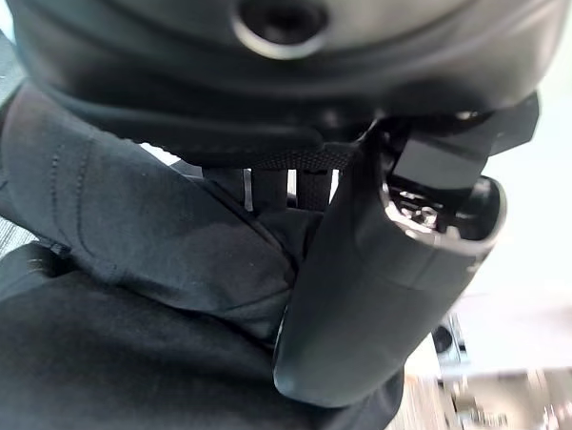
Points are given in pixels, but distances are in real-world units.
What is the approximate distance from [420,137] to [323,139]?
0.075 feet

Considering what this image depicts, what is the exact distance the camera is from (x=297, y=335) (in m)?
0.099

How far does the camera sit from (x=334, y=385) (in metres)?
0.099

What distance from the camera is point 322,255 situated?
88 mm

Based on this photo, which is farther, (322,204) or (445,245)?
(322,204)

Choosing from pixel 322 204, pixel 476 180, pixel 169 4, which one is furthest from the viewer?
pixel 322 204

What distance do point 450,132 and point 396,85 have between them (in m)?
0.020

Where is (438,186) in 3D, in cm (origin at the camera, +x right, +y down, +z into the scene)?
(3.8, -0.7, 7.0)

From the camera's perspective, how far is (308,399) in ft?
0.339

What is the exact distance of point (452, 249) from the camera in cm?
6.5

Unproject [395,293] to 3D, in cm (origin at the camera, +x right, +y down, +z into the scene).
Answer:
(2.9, 2.1, 7.5)

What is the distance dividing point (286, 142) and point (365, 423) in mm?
126

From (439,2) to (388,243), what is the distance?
4.7cm

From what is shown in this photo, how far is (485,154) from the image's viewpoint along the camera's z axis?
6.6 cm

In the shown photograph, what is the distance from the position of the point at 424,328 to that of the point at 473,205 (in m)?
0.039

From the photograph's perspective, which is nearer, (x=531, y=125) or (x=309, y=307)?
(x=531, y=125)

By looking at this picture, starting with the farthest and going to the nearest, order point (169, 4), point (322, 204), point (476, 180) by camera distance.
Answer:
point (322, 204) → point (476, 180) → point (169, 4)

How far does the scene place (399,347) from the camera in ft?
0.287

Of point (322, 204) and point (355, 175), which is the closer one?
point (355, 175)

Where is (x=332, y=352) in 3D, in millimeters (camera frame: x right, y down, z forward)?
(16, 45, 94)

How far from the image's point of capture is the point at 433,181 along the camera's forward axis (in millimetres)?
70

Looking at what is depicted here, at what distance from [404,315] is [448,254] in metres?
0.024

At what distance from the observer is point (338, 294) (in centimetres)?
8.4
